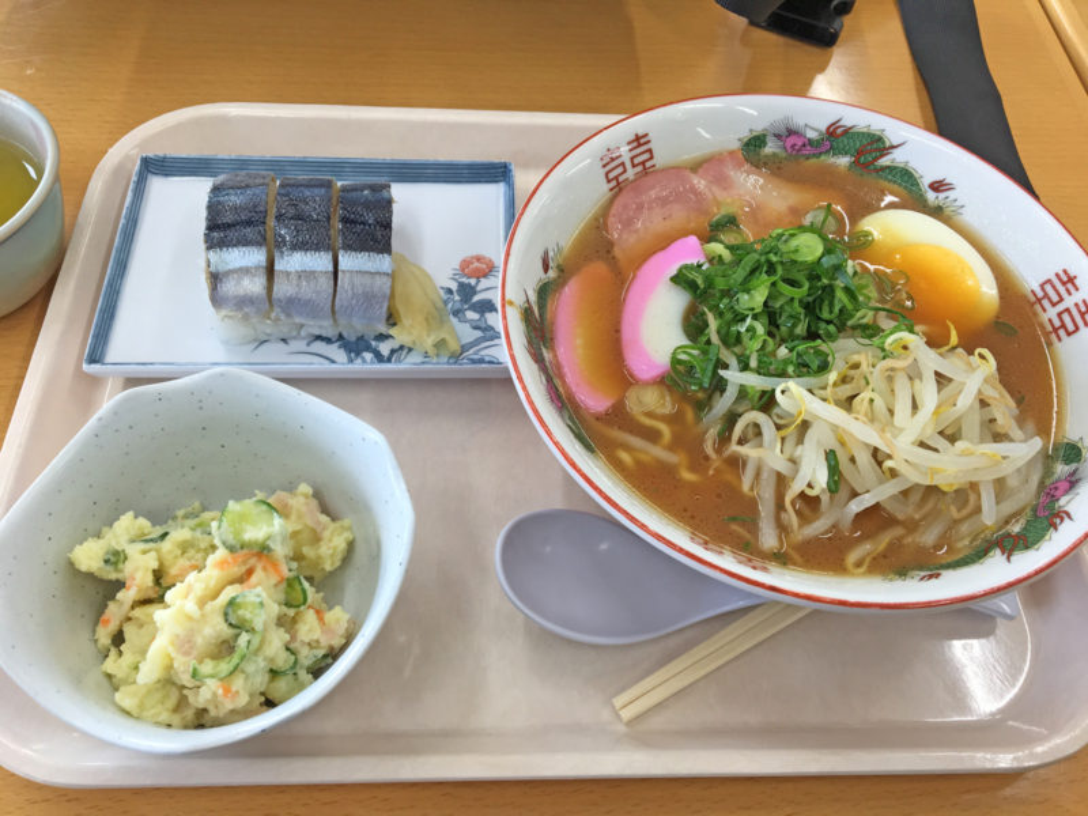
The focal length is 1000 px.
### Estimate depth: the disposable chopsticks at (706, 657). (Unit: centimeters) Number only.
29.5

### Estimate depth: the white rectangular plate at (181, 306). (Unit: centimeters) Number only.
35.4

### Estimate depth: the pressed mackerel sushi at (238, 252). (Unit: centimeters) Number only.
34.8

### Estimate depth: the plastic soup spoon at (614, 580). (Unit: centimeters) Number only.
30.5

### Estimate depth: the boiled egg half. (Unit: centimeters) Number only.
33.8

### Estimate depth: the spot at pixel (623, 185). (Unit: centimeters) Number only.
34.4

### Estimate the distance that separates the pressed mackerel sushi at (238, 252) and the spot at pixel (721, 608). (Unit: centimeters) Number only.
20.3

